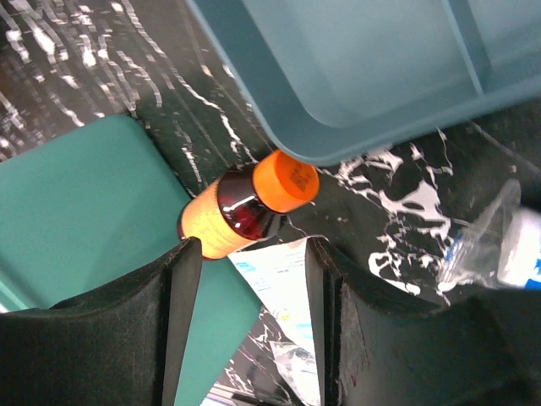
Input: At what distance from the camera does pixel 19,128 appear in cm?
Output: approximately 35.9 cm
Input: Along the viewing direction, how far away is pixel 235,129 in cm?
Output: approximately 19.4 cm
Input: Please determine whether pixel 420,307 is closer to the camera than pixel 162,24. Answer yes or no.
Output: yes
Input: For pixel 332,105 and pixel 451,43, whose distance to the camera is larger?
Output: pixel 332,105
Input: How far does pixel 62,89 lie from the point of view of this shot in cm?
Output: approximately 26.7 cm
